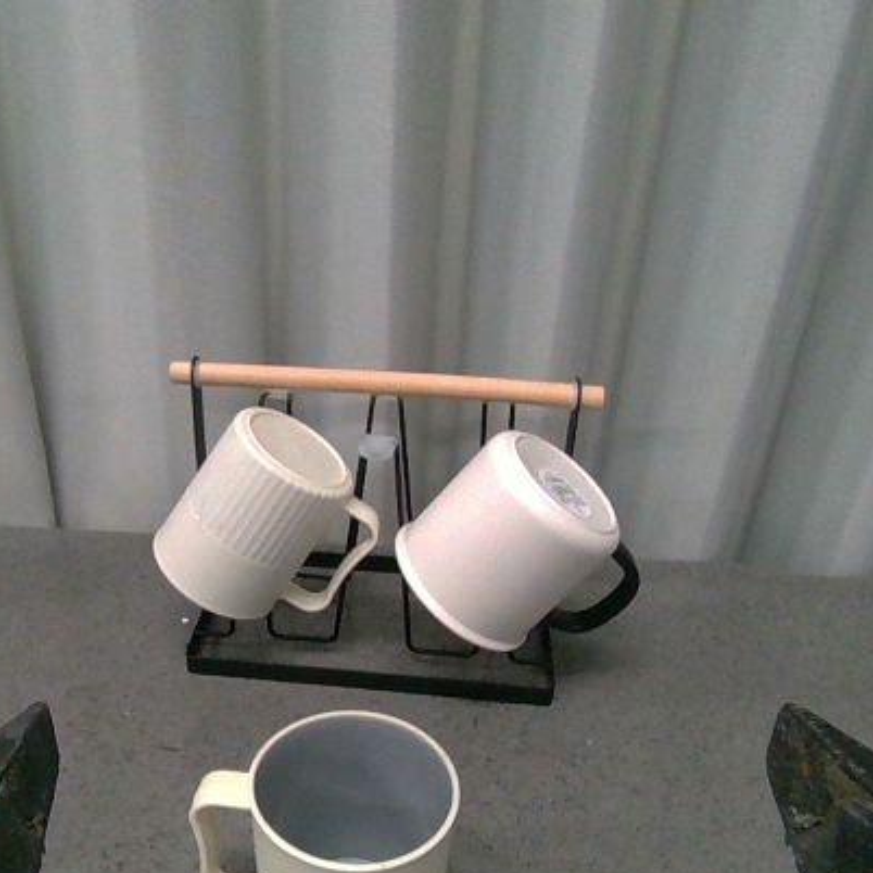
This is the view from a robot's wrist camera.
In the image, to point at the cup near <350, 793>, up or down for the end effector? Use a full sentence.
The gripper, to aim squarely at the cup near <350, 793>, must move in the image down.

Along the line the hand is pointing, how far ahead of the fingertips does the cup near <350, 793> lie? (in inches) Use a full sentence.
The axial distance from the jaws to the cup near <350, 793> is 8.3 inches.

